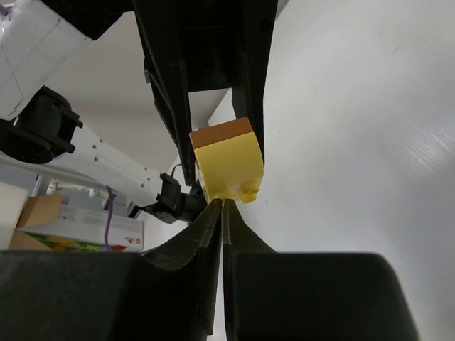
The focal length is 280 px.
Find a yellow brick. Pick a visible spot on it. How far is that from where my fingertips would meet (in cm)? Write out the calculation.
Where the fingertips would meet: at (222, 204), depth ≈ 14.9 cm
Yellow brick: at (227, 167), depth ≈ 13.8 cm
Ahead = object depth - fingertip depth = 13.8 - 14.9 = -1.1 cm
Right of the fingertips ≈ 0.3 cm
Down from the fingertips ≈ -2.0 cm
Straight-line distance = √(ahead² + right² + down²) = √((-1.1)² + 0.3² + (-2.0)²) = 2.3 cm
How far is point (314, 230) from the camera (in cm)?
38.8
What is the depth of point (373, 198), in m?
0.332
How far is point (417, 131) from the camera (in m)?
0.313
